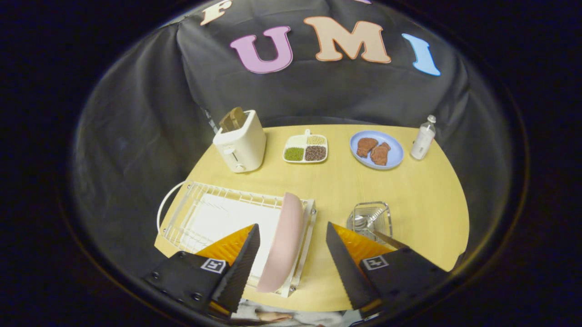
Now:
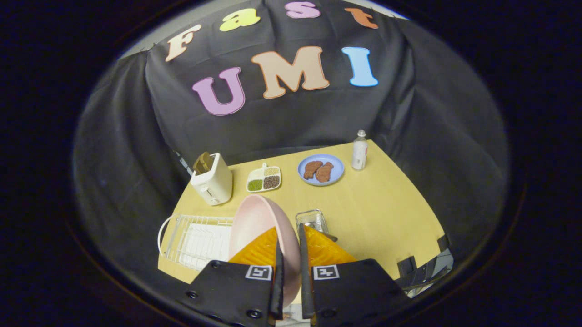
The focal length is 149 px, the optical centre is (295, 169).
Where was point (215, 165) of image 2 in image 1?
[247, 123]
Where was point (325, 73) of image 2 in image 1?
[387, 50]
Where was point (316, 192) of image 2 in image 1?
[369, 176]
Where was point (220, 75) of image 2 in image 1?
[265, 33]
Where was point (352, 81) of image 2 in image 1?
[415, 64]
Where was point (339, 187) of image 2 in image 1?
[396, 175]
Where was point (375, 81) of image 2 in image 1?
[438, 72]
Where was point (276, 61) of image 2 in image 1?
[332, 26]
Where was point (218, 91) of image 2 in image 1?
[260, 48]
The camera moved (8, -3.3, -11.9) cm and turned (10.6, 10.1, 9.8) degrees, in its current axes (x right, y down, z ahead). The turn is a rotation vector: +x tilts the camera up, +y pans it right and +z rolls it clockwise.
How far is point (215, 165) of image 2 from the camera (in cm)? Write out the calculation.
Same point in image 1: (247, 123)
Lens distortion: too large to triangulate
Depth ≈ 56.8 cm
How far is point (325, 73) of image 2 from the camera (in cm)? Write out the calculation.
Same point in image 1: (387, 50)
Lens distortion: too large to triangulate
Depth ≈ 59.8 cm
